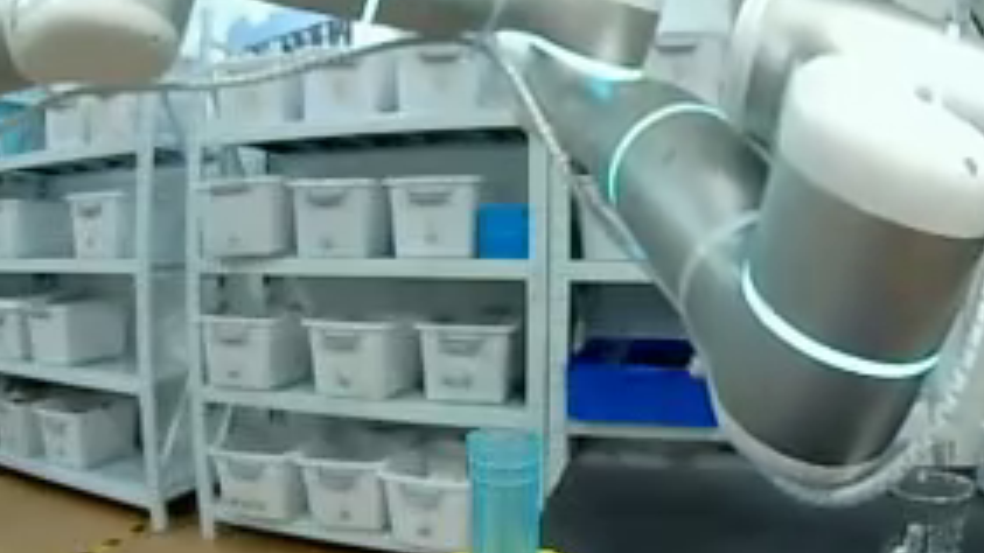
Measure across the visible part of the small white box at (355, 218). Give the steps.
Actual size: about 29.5 cm
Edges: (295, 218), (390, 218)
Size in the image = 390 - 295 = 95 px
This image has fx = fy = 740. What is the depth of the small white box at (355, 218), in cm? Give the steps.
Distance from the camera = focal length * actual size / size in the image = 740 * 29.5 / 95 = 229.8 cm
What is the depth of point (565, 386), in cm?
195.0
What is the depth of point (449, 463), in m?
2.217
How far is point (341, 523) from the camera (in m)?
2.162
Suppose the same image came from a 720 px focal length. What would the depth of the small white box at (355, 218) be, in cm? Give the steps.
Distance from the camera = focal length * actual size / size in the image = 720 * 29.5 / 95 = 223.6 cm
